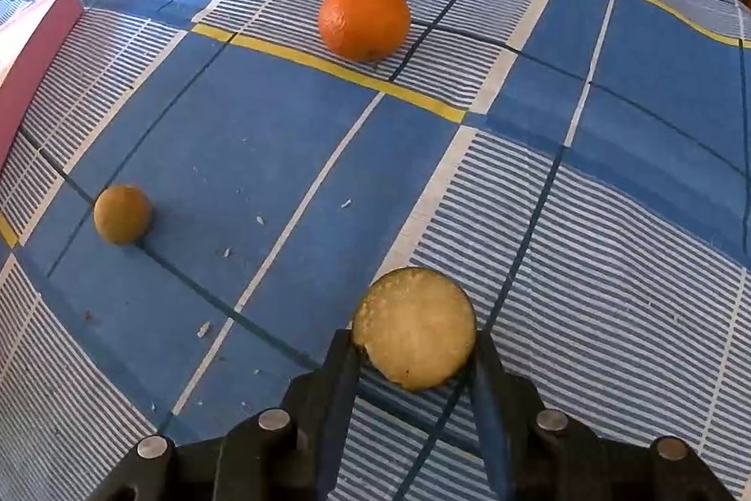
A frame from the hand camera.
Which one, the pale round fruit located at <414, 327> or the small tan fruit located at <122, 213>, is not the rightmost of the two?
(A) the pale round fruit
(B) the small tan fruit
B
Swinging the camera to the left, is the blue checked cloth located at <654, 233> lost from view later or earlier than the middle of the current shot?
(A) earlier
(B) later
A
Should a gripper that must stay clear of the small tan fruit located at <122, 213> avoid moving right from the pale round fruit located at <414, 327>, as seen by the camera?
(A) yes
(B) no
B
